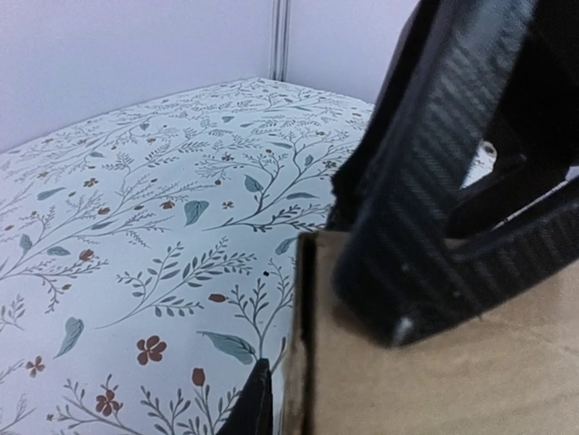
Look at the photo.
(1) i need the depth for the point at (383, 52)
(in inches)
Solution: About 21.7 inches.
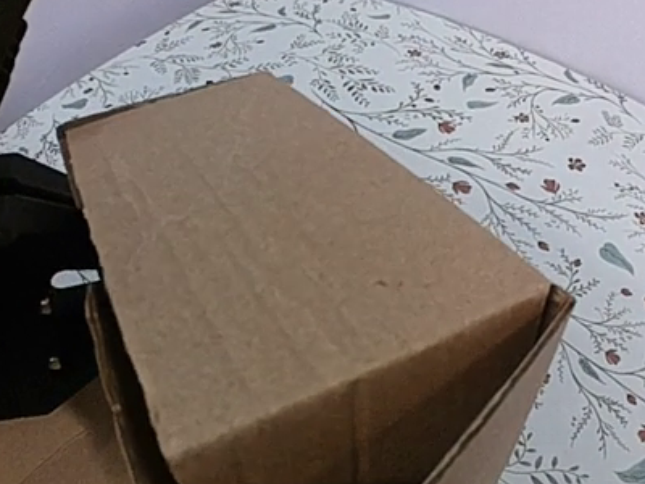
(2) i need the depth for the point at (332, 299)
(in inches)
Solution: About 3.3 inches.
